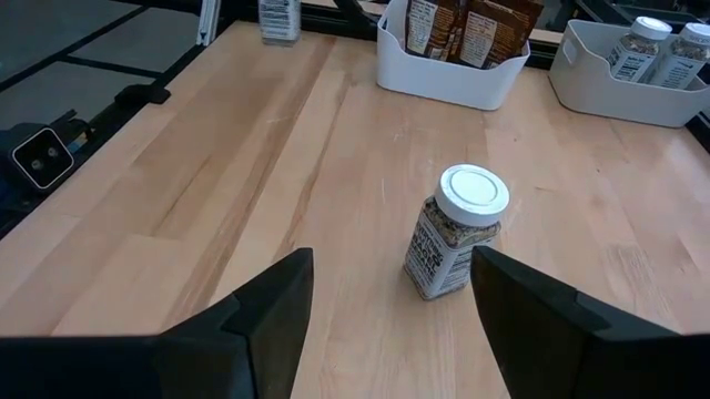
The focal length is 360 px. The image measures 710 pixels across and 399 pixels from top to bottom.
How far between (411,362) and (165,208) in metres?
0.250

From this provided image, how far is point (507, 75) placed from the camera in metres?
0.449

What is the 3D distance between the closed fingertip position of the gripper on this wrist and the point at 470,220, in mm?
125

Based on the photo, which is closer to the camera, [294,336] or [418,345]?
[294,336]

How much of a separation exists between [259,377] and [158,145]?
0.387 m

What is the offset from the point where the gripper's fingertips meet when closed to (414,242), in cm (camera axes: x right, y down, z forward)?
(3.5, 1.3, 16.9)

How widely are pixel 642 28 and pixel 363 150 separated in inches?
15.62

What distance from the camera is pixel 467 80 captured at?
464mm

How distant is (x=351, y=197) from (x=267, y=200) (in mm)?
81

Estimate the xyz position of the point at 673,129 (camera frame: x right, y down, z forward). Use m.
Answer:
(0.457, -0.103, 0.509)

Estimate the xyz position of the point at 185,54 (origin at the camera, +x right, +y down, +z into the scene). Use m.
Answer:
(-0.251, -0.216, 0.525)

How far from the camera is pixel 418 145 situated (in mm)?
427

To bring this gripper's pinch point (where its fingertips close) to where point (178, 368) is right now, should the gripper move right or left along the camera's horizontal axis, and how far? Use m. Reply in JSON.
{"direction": "left", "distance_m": 0.031}

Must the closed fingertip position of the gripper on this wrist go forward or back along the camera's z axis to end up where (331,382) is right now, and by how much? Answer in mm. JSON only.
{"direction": "forward", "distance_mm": 131}

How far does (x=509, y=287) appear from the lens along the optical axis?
83mm

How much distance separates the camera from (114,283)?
0.274m

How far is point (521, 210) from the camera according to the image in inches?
14.48

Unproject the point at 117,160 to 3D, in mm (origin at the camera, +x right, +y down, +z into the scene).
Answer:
(-245, -42, 365)

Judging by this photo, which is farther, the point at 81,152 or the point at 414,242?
the point at 81,152

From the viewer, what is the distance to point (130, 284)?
0.902 feet

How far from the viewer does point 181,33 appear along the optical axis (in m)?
2.441

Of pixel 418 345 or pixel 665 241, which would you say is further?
pixel 665 241

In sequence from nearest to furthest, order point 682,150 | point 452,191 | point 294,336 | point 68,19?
point 294,336
point 452,191
point 682,150
point 68,19

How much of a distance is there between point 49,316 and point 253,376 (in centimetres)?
28.1

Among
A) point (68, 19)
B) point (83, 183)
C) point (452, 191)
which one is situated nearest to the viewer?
point (452, 191)

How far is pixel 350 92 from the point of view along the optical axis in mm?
495

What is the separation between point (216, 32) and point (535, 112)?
508 mm
